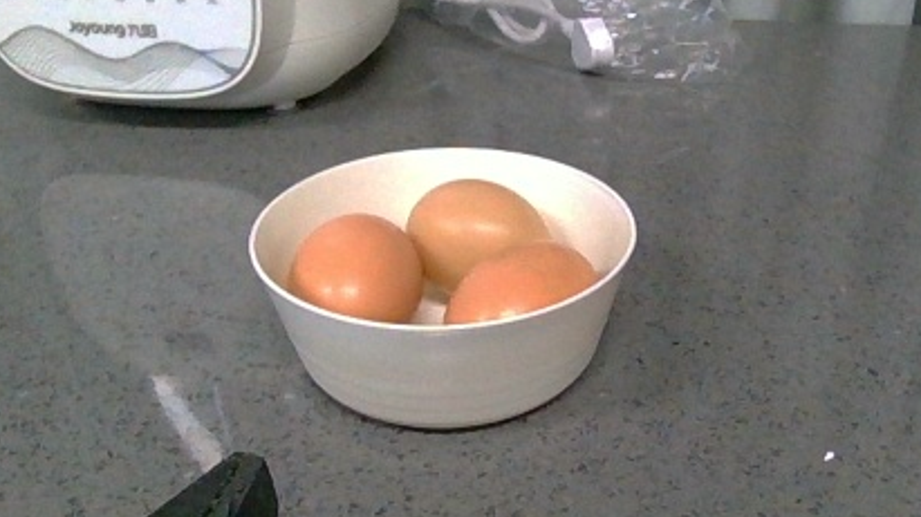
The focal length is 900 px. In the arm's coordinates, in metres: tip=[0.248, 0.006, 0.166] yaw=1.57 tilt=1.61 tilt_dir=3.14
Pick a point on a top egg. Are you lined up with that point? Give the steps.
Top egg: pixel (469, 220)
Spot straight below the gripper: below the picture
Gap right in the picture ≈ -0.036 m
Gap up in the picture ≈ 0.192 m
Picture right, in the arm's axes = (cos(yaw), sin(yaw)) = (cos(1.57), sin(1.57)) = (0.001, 1.000)
Picture up, in the arm's axes = (-sin(yaw), cos(yaw)) = (-1.000, 0.001)
Move = gap right × picture right + gap up × picture up = -0.036 × (0.001, 1.000) + 0.192 × (-1.000, 0.001) = (-0.192, -0.036) m
New position = tip + move = (0.248, 0.006) + (-0.192, -0.036) = (0.056, -0.030) m
Length of the move = √((-0.192)² + (-0.036)²) = 0.195 m
Lined up (within 0.02 m)? 0.195 ≥ 0.02, so no
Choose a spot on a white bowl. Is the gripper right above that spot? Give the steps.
White bowl: pixel (420, 372)
Spot straight below the gripper: below the picture
Gap right in the picture ≈ -0.045 m
Gap up in the picture ≈ 0.124 m
Picture right, in the arm's axes = (cos(yaw), sin(yaw)) = (cos(1.57), sin(1.57)) = (0.001, 1.000)
Picture up, in the arm's axes = (-sin(yaw), cos(yaw)) = (-1.000, 0.001)
Move = gap right × picture right + gap up × picture up = -0.045 × (0.001, 1.000) + 0.124 × (-1.000, 0.001) = (-0.124, -0.045) m
New position = tip + move = (0.248, 0.006) + (-0.124, -0.045) = (0.124, -0.039) m
Length of the move = √((-0.124)² + (-0.045)²) = 0.132 m
Lined up (within 0.02 m)? 0.132 ≥ 0.02, so no
